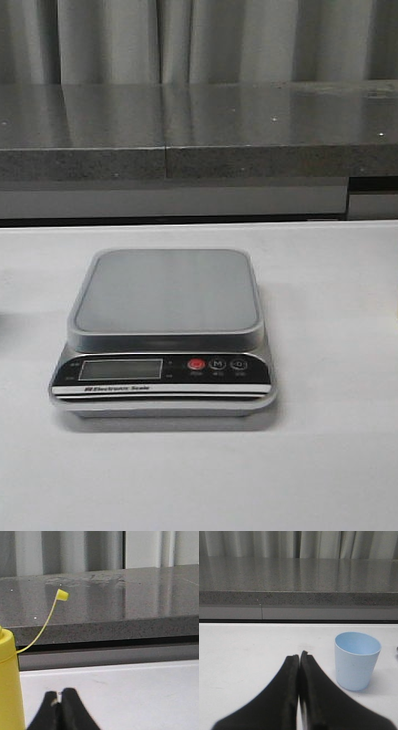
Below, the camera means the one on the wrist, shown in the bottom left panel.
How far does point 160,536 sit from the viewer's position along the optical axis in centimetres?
117.0

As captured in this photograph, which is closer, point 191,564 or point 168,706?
point 168,706

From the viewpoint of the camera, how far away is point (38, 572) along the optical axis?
1.18m

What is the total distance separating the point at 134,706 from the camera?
49.1cm

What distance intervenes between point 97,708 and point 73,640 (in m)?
0.15

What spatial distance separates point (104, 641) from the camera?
0.62 metres

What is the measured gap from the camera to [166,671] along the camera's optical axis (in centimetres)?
59.4

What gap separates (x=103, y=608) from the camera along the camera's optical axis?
66.6 cm

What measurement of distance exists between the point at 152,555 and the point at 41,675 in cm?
78.9

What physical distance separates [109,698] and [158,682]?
101 millimetres

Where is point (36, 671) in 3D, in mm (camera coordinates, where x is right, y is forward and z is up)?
(-124, 592, -82)

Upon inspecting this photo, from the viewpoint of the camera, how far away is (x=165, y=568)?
1.18m

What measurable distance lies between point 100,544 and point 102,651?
68.4 centimetres

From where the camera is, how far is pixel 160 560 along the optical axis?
120.5cm

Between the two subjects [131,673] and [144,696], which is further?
[131,673]

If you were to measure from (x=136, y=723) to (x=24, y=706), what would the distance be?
17.6cm

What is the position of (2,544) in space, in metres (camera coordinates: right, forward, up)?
(-0.373, 1.148, 0.332)

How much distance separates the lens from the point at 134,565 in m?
1.21

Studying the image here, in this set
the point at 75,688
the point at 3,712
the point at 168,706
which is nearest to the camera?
the point at 3,712

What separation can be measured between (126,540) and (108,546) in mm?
69

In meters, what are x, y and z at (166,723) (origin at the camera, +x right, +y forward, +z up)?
(0.094, 0.454, -0.132)

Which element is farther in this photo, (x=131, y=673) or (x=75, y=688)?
(x=131, y=673)

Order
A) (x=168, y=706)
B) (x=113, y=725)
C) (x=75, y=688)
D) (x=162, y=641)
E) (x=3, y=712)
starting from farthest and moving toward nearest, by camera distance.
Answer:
(x=162, y=641), (x=75, y=688), (x=168, y=706), (x=113, y=725), (x=3, y=712)
